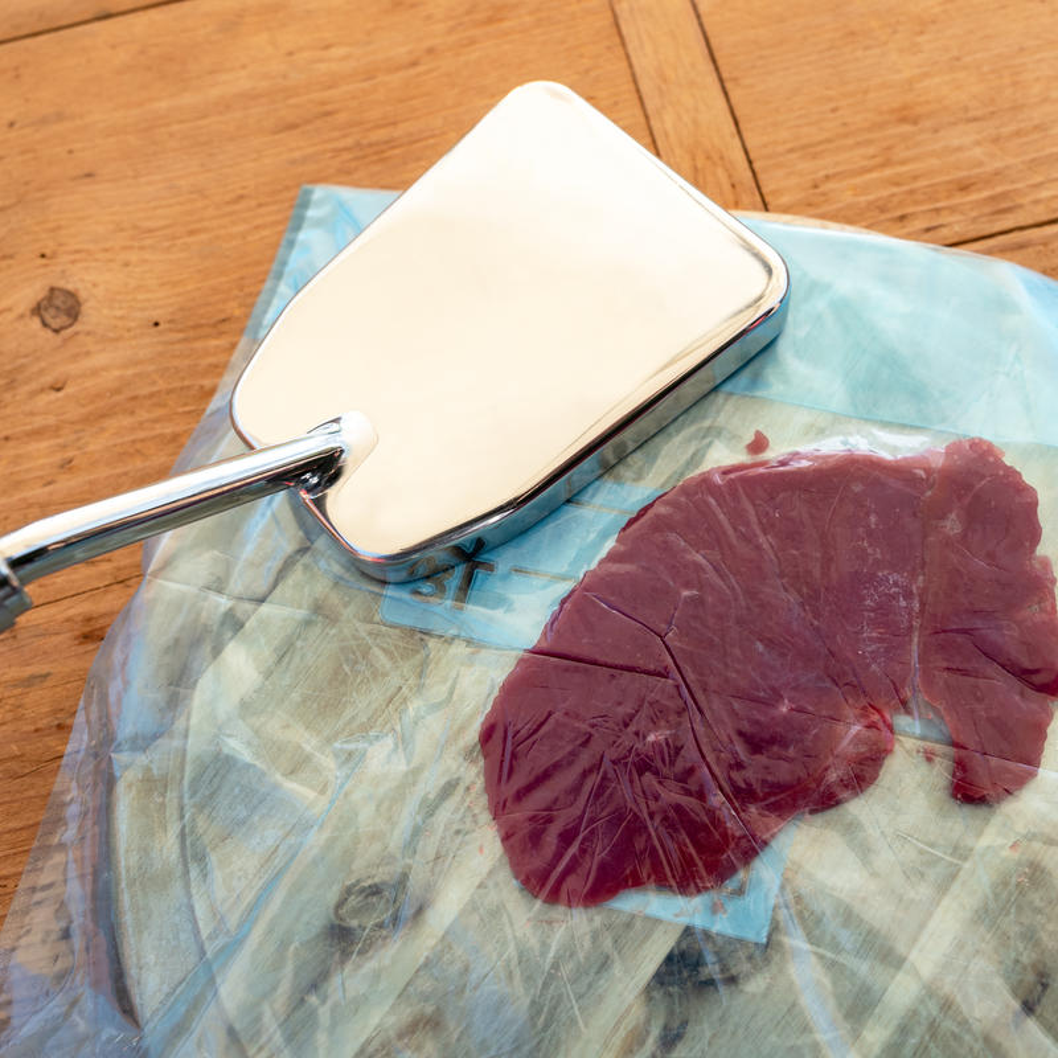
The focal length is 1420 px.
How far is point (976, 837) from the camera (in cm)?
34.9
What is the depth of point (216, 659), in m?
0.376
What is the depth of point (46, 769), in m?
0.379
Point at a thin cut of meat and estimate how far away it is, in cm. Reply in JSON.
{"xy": [771, 663], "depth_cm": 35.9}
